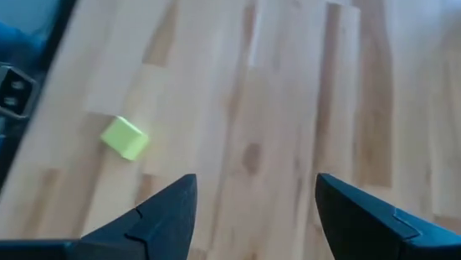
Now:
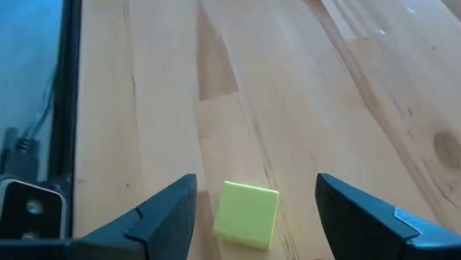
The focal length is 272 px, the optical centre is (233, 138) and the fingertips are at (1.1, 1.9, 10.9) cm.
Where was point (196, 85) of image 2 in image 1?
[143, 52]
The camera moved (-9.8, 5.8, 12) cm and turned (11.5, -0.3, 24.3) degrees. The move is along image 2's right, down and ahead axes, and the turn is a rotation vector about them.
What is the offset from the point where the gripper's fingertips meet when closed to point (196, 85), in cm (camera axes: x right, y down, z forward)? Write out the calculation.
Match in image 1: (143, 52)
Lens distortion: small
Without the rotation = (143, 52) rotated by (-11.5, 0.3, -24.3) degrees = (132, 150)
Parallax in y = 150 - 85 = 65 px
Pixels from centre = 150 - 138 = 12 px
Depth = (focal length * move down - pixels from centre * move ahead) / parallax = (272 * 5.8 - 12 * 12) / 65 = (1577.6 - 144) / 65 = 1433.6 / 65 = 22.1 cm
Right of the camera = (x - centre x) * depth / focal length = (196 - 233) * 22.1 / 272 = -3.0 cm
Down from the camera = (y - centre y) * depth / focal length = (85 - 138) * 22.1 / 272 = -4.3 cm
Offset = (right, down, depth) - fingertips = (-3.0, -4.3, 22.1) - (1.1, 1.9, 10.9) = (-4.1, -6.2, 11.2) cm
Is that point where the fingertips would close? no
